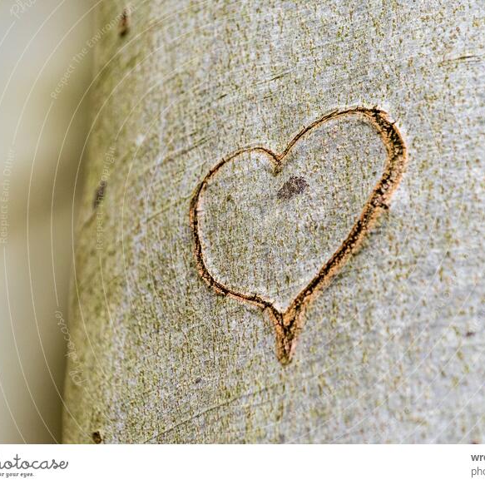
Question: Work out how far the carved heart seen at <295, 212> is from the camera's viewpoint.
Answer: approx. 37.1 centimeters

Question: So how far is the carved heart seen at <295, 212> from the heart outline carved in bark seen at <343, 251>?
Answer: approx. 3.3 centimeters

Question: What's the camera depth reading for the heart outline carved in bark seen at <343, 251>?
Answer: approx. 35.2 centimeters

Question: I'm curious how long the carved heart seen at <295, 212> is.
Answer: approx. 11.0 centimeters

